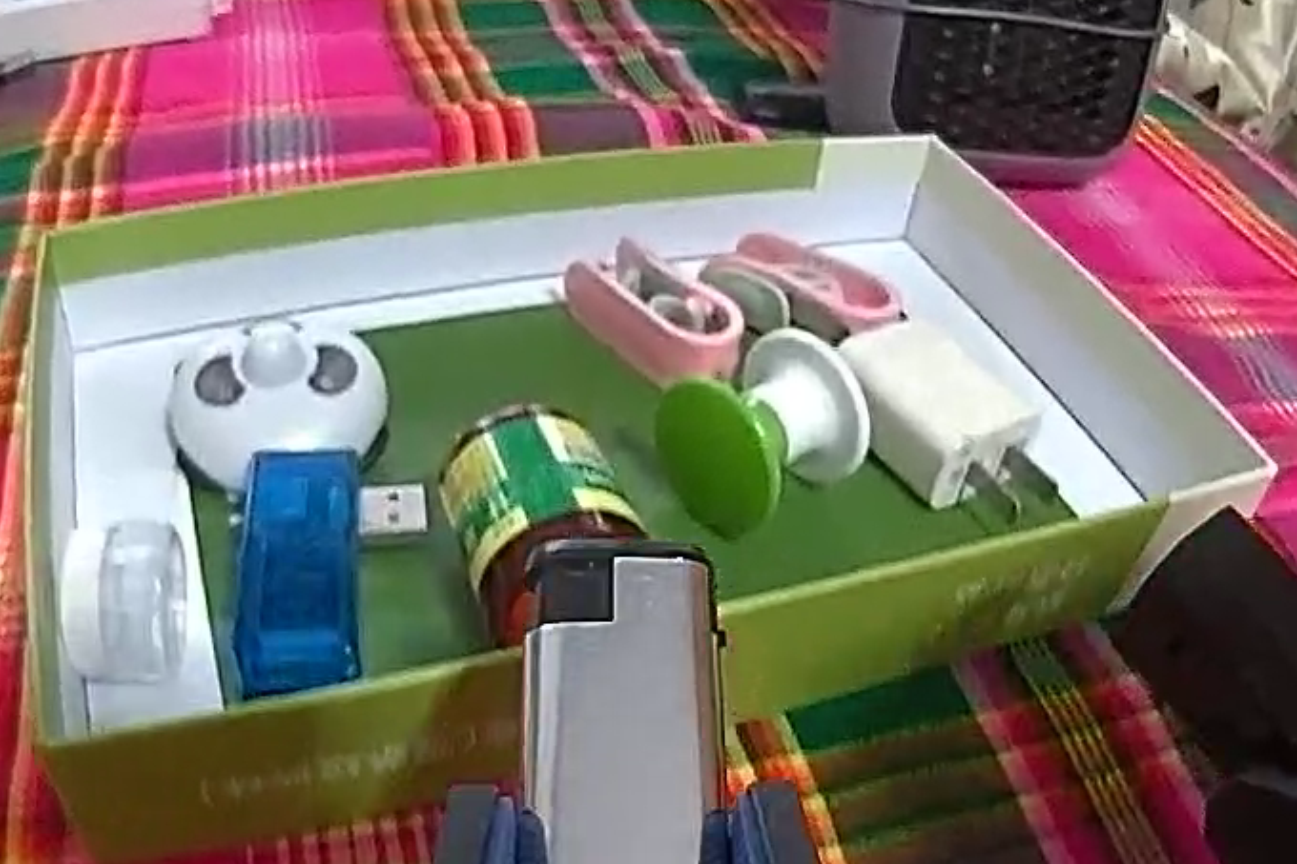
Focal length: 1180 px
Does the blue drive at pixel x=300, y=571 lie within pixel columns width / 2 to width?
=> No
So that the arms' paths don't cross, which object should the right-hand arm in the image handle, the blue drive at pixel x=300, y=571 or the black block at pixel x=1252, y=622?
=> The black block
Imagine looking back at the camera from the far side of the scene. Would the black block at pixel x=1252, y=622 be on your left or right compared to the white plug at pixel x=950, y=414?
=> Left
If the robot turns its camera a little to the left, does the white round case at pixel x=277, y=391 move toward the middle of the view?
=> Yes
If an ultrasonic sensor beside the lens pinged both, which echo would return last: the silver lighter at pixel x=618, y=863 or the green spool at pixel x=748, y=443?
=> The green spool
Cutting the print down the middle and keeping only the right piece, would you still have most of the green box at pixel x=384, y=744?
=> No
